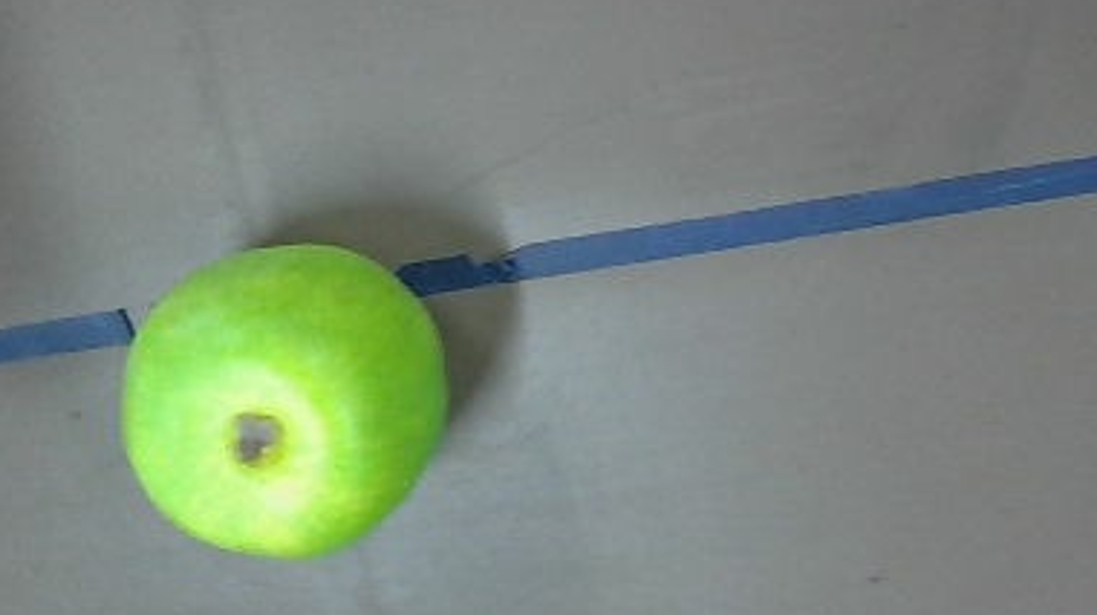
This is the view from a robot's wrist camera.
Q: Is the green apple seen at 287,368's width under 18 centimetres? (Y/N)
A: Y.
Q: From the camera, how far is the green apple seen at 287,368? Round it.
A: Roughly 32 centimetres.
